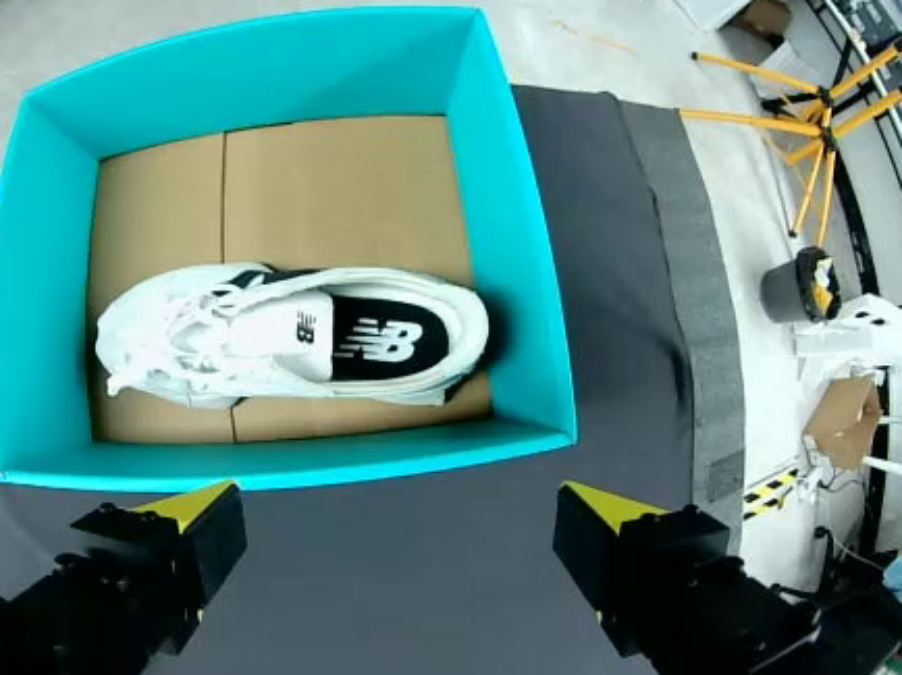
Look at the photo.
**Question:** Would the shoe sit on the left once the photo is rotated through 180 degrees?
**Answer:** no

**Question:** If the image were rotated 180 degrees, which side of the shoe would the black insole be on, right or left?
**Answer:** left

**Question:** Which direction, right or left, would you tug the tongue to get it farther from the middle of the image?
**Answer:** left

